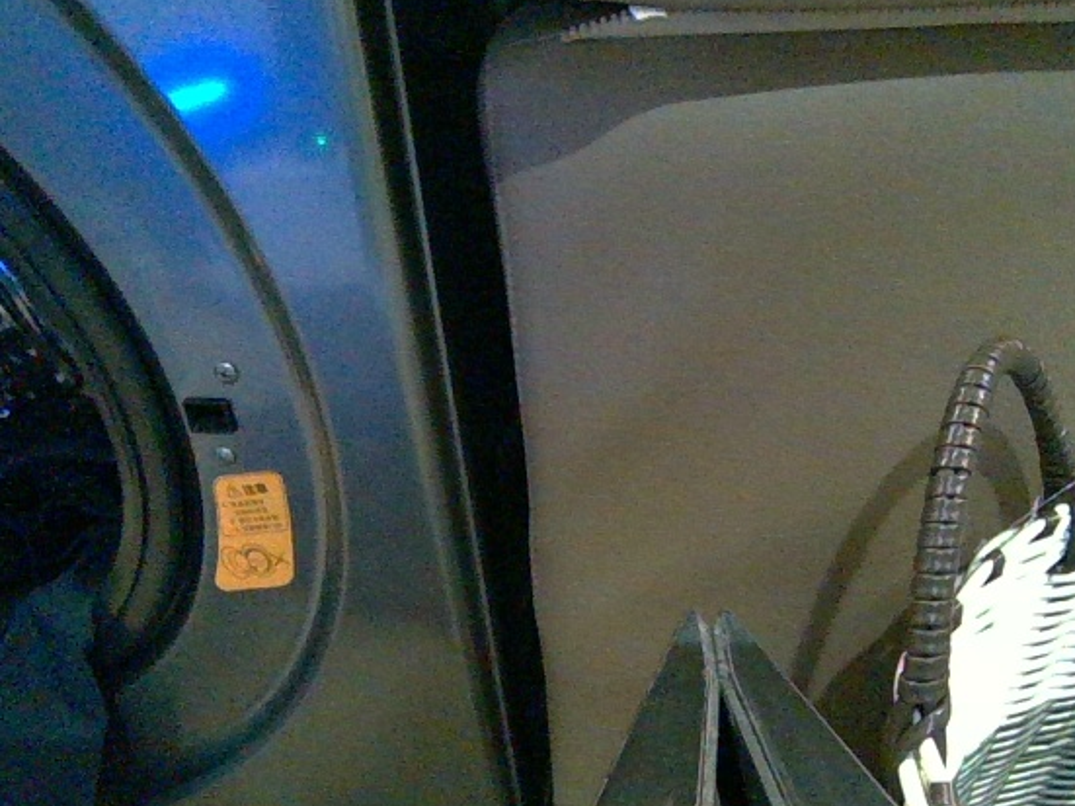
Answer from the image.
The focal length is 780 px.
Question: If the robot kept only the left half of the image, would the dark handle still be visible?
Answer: no

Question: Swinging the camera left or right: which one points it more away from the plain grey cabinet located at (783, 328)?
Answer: left

